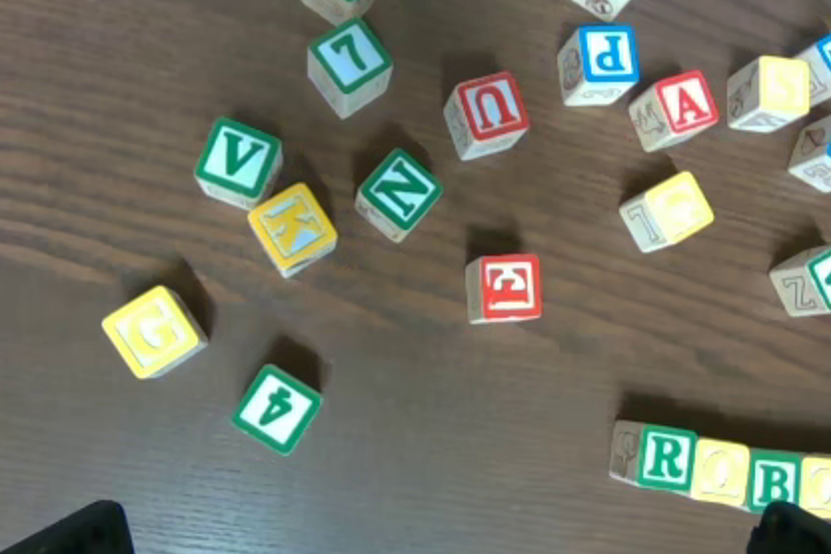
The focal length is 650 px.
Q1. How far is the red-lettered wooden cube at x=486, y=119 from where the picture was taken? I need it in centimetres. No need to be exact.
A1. 31

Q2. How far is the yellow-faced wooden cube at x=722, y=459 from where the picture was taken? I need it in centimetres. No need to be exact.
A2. 32

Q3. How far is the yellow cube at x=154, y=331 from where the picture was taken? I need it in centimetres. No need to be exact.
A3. 28

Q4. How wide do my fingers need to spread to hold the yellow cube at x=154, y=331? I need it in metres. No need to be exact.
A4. 0.03

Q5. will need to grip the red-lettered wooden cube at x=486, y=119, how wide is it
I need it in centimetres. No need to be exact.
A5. 4

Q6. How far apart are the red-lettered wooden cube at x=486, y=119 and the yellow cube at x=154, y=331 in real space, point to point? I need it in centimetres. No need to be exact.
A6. 18

